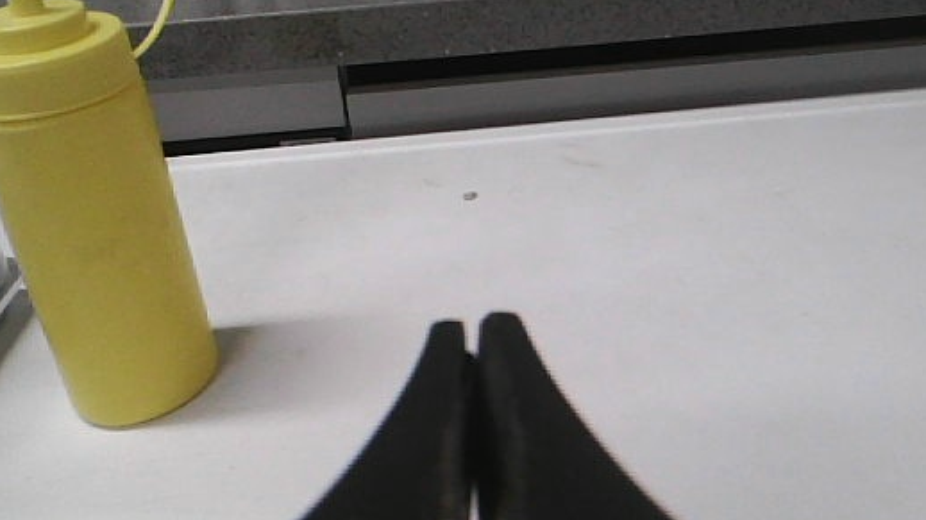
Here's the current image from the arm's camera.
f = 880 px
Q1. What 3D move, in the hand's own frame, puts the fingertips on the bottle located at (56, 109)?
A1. 0.149 metres left, 0.026 metres down, 0.193 metres forward

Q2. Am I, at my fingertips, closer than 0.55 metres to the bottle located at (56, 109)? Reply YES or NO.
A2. YES

